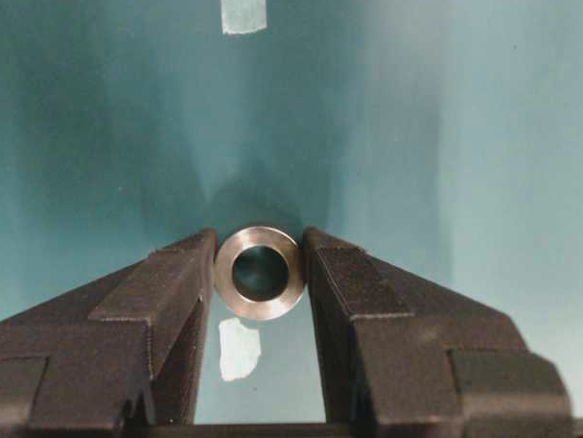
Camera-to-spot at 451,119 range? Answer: Approx. 0.141 m.
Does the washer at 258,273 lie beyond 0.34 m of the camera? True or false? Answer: False.
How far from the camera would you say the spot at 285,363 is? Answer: Approx. 0.149 m.
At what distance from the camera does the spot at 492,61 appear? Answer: Approx. 0.139 m.
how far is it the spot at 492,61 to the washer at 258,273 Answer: Approx. 0.078 m.
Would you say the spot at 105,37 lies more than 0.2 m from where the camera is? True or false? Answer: False.
